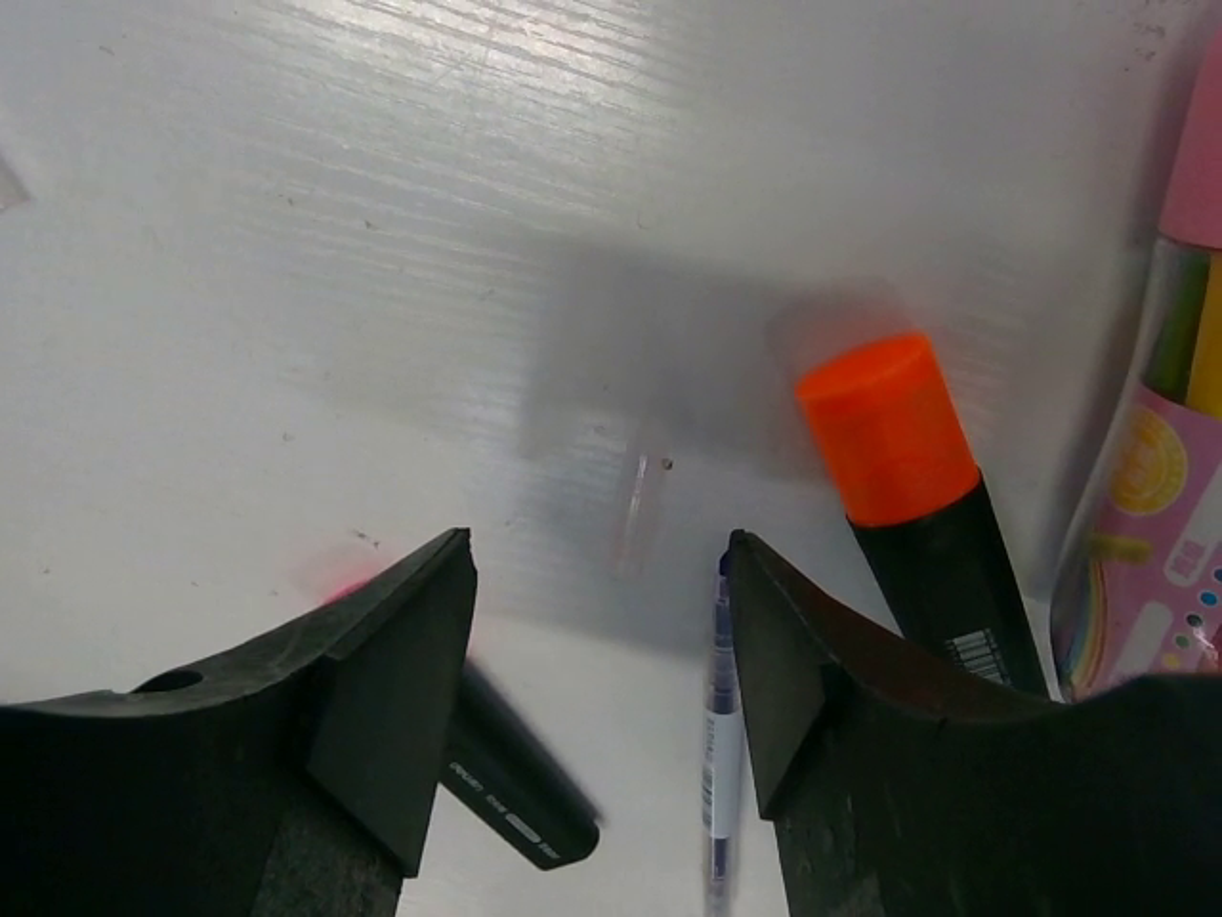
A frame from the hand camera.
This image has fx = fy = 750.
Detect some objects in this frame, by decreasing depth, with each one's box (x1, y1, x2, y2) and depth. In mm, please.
- black marker: [439, 661, 600, 869], 198 mm
- black marker with orange cap: [794, 332, 1048, 695], 140 mm

